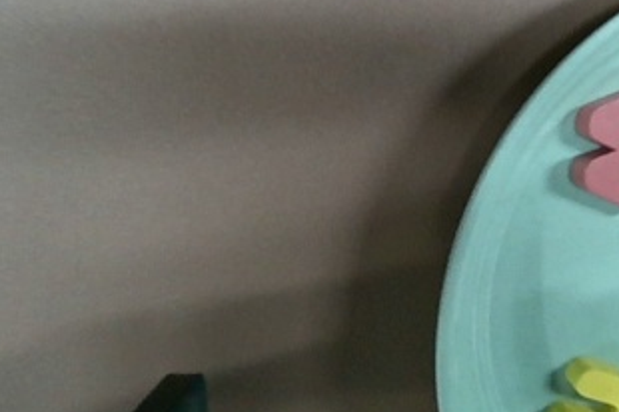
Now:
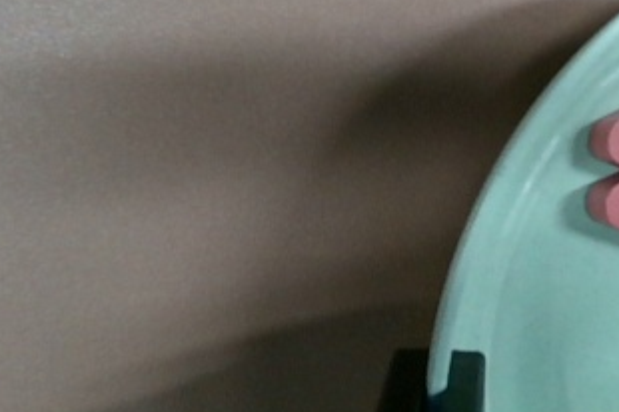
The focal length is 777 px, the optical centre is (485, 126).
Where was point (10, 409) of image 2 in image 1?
[267, 240]
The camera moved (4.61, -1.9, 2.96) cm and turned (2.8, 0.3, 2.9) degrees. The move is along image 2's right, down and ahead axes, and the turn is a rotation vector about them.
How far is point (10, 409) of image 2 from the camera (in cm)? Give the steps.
Match in image 1: (267, 240)
Lens distortion: small
Without the rotation = (267, 240) rotated by (-2.8, -0.3, -2.9) degrees = (268, 290)
Shift in x = 268 − 10 = 258 px
Pixels from centre = 268 − 485 = -217 px
Depth = (focal length × move right − pixels from centre × move ahead) / shift = (777 × 4.61 − (-217) × 2.96) / 258 = (3581.97 − (-642.32)) / 258 = 4224.29 / 258 = 16.4 cm
